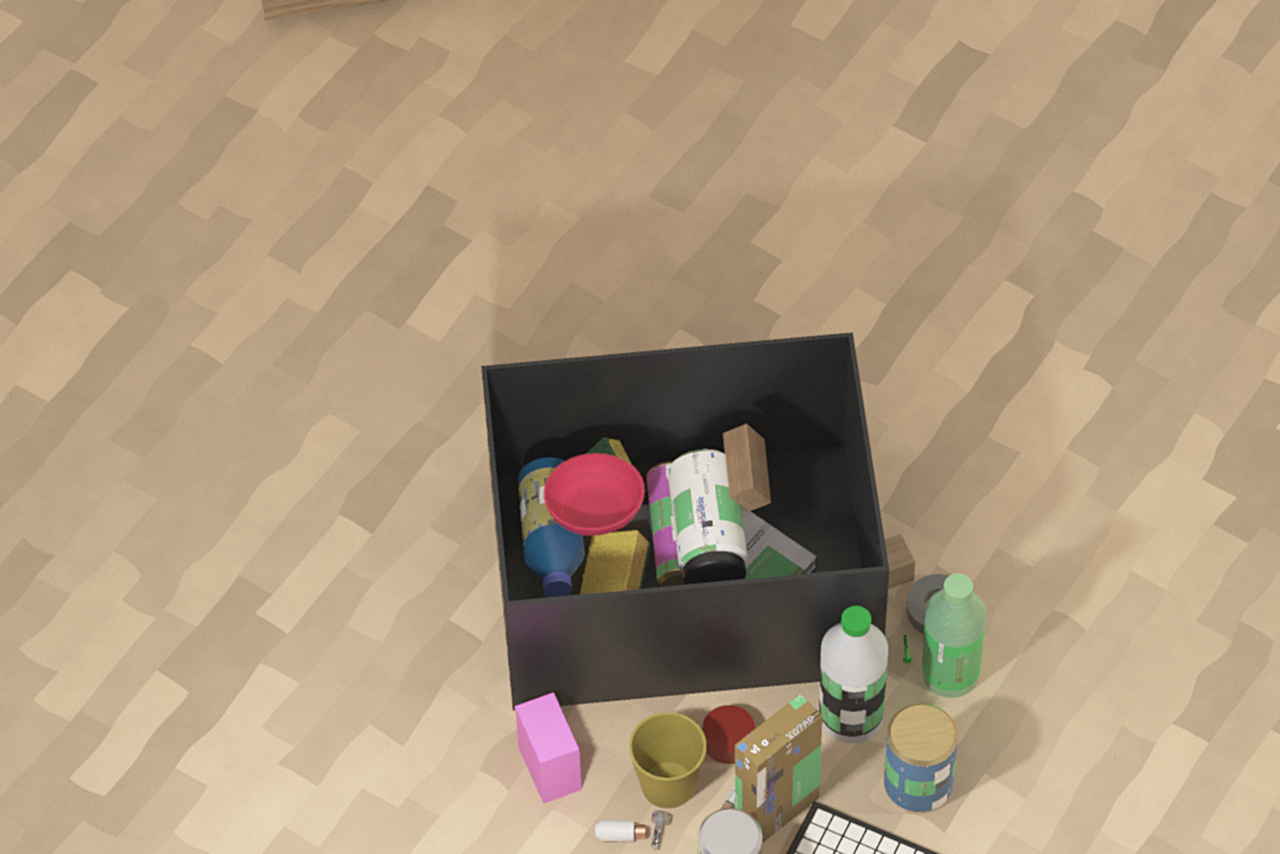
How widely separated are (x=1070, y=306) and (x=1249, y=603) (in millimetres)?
430

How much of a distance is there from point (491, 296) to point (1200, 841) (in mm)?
1035

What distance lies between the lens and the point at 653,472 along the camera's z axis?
4629 mm

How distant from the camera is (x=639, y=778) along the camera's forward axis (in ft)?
14.718

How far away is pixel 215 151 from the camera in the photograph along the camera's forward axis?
16.427 feet

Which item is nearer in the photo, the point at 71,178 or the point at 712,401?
the point at 712,401

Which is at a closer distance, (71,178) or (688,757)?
(688,757)

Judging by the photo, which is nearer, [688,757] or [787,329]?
[688,757]

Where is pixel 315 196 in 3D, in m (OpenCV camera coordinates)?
(-0.377, -0.268, 4.969)

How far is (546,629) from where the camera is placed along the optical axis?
445.6 centimetres

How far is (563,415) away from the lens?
15.282 ft

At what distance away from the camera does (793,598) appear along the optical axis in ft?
14.609

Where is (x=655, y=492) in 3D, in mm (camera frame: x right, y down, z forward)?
(17, 71, 4619)

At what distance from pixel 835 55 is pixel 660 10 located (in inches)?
8.62

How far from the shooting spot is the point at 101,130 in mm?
5026

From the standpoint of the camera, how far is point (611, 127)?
5.018 m

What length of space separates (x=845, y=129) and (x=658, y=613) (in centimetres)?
81.0
